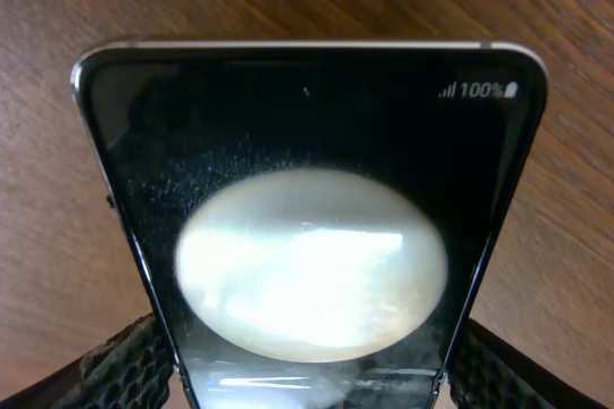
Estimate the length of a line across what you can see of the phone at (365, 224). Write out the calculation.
Real size: about 7.3 cm
Edge pixels: (122, 224), (500, 224)
Size in the image = 500 - 122 = 378 px
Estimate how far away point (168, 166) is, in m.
0.063
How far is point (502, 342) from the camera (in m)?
0.078
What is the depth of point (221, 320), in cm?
8.3
